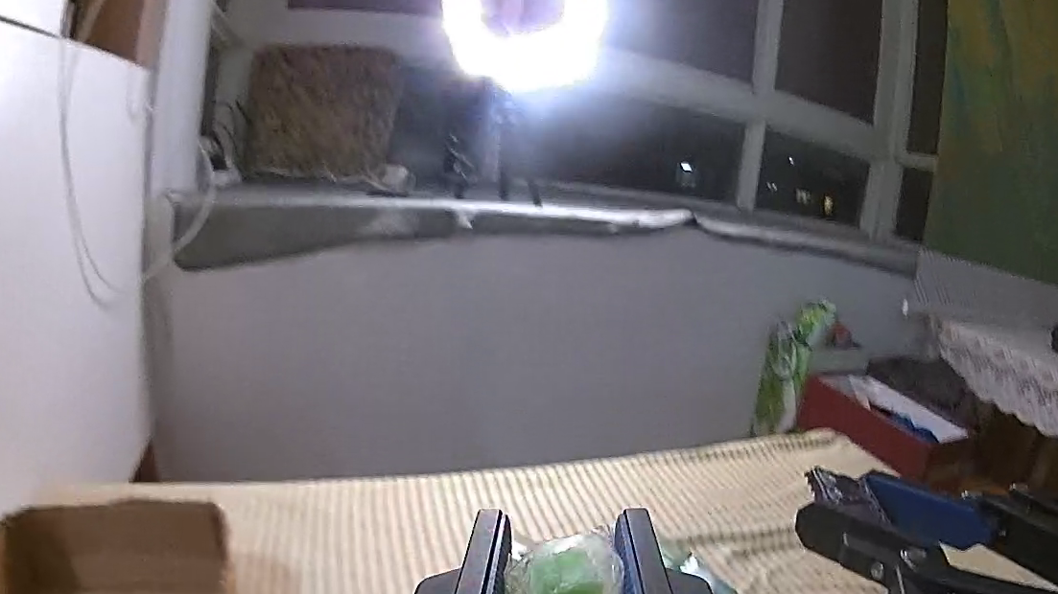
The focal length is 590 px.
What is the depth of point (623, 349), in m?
0.993
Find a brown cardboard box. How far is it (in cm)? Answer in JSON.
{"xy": [118, 586], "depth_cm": 27.5}
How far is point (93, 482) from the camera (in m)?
0.477
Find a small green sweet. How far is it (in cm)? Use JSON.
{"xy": [565, 578], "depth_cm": 11.5}
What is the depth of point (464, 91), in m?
1.385
